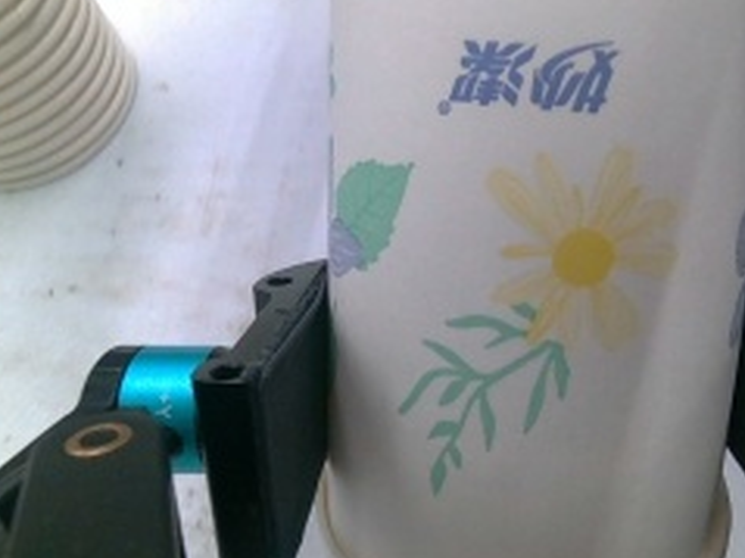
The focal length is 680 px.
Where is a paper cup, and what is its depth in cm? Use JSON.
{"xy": [553, 54], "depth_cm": 6.5}
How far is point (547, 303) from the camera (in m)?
0.073
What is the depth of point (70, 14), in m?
0.196
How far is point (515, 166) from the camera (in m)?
0.069
